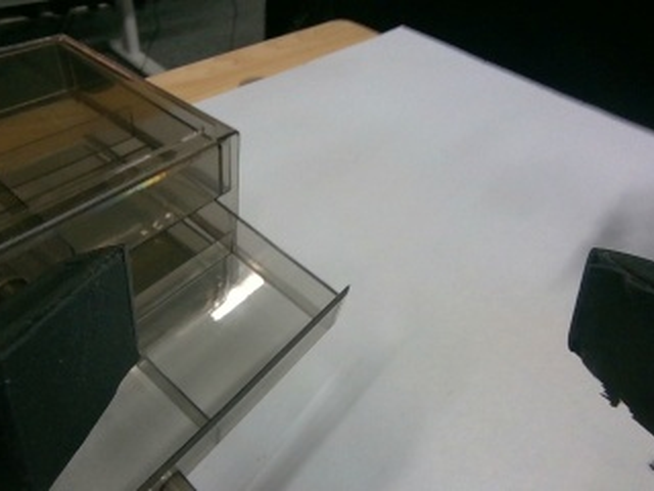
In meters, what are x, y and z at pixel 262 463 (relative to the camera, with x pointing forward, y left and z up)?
(0.199, 0.029, -0.098)

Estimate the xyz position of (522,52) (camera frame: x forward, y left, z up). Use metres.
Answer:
(0.693, -0.300, 0.298)

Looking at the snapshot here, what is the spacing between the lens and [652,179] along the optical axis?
1.391ft

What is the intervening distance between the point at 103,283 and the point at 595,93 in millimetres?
740

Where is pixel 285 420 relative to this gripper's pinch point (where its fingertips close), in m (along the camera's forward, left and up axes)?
(0.100, 0.026, -0.077)

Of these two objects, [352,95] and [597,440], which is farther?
[352,95]

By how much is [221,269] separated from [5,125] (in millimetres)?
132

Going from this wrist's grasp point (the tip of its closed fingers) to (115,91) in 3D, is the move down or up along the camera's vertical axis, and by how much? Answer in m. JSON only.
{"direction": "up", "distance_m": 0.085}

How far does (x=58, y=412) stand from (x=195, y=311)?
18.6cm

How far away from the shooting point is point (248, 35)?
1.810 m

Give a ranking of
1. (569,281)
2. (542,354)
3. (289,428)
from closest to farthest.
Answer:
1. (289,428)
2. (542,354)
3. (569,281)

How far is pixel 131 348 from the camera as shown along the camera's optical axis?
0.082m

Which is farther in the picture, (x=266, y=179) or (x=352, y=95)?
(x=352, y=95)

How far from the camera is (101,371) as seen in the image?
7.3 cm

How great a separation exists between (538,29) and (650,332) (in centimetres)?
72.7

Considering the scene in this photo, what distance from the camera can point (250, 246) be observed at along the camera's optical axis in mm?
215

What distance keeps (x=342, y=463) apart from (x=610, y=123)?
47.8 cm

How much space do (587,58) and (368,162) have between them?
461 millimetres

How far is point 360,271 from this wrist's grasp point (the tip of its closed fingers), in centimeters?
17.5

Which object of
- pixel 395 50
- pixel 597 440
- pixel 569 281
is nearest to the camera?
pixel 597 440

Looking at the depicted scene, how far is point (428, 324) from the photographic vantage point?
0.268 meters

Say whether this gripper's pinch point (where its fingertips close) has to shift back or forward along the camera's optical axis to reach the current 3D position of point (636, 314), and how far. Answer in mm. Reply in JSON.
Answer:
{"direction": "back", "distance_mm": 41}

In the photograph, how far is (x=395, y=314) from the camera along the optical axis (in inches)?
10.60

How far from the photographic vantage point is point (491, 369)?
0.831 feet

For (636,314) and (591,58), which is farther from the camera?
(591,58)

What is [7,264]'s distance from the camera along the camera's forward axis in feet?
0.439

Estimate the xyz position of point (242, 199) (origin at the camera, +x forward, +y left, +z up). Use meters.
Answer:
(0.317, 0.061, 0.033)
